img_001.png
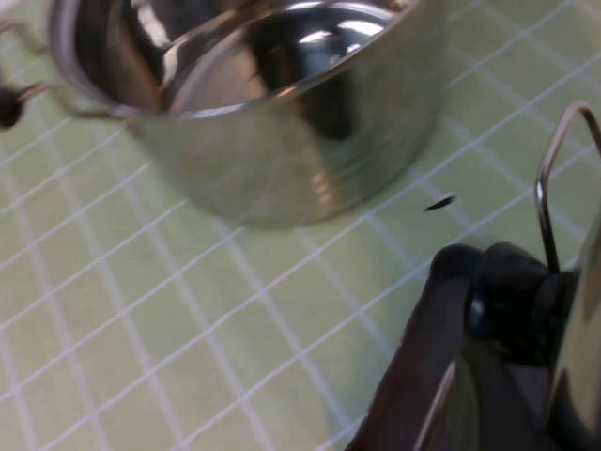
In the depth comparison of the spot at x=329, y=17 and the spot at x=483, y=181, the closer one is the spot at x=483, y=181.
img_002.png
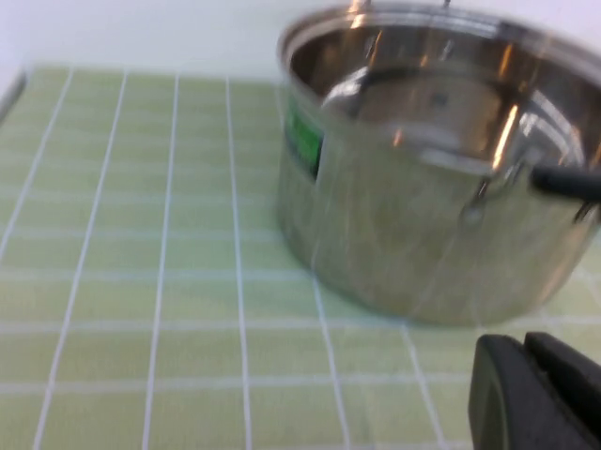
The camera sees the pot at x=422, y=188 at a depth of two hundred eighty-six millimetres.
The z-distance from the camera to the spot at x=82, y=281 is three hundred seventy-three millimetres.
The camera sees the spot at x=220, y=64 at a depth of six hundred thirty-five millimetres.
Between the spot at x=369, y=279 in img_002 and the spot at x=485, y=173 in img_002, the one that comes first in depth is the spot at x=485, y=173 in img_002.
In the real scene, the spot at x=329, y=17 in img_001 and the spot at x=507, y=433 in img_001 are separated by three hundred ninety-six millimetres, point to point.
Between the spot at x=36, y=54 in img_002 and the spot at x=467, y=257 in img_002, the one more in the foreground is the spot at x=467, y=257 in img_002.
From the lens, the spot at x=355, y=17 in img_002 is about four hundred forty-two millimetres away.
